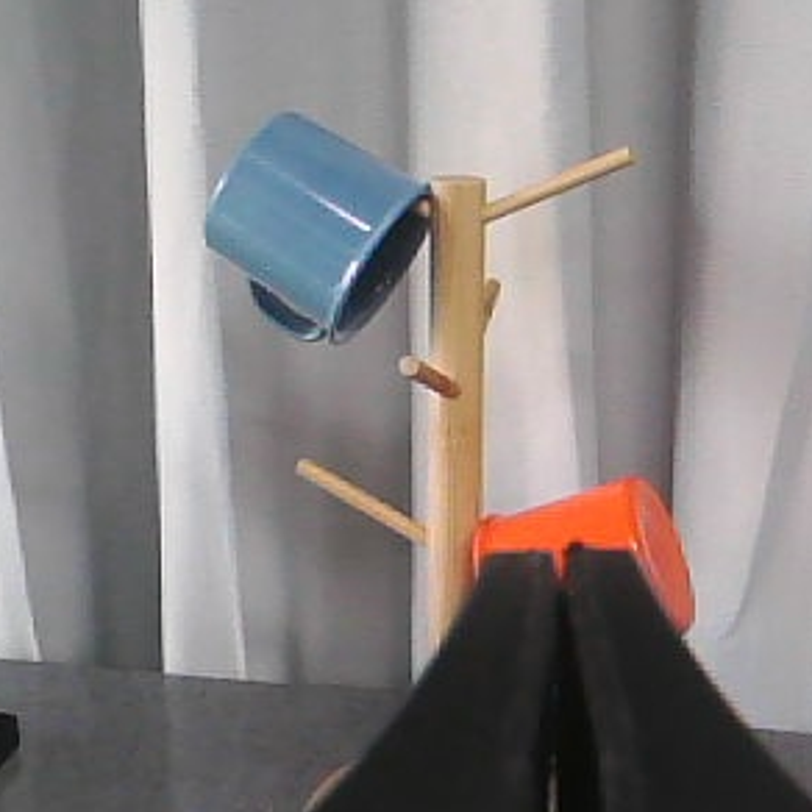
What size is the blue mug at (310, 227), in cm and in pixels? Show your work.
Actual size ≈ 7.9 cm
Opposite edges: (229, 173), (393, 282)
Size in pixels = sqrt((393 - 229)^2 + (282 - 173)^2) = 197 px
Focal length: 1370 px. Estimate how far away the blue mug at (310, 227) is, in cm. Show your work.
Depth = focal length * actual size / size in pixels = 1370 * 7.9 / 197 = 54.9 cm
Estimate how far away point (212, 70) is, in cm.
66.1
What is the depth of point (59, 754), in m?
0.669
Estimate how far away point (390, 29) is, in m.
0.668
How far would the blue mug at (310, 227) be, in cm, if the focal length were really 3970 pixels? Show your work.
Depth = focal length * actual size / size in pixels = 3970 * 7.9 / 197 = 159.2 cm
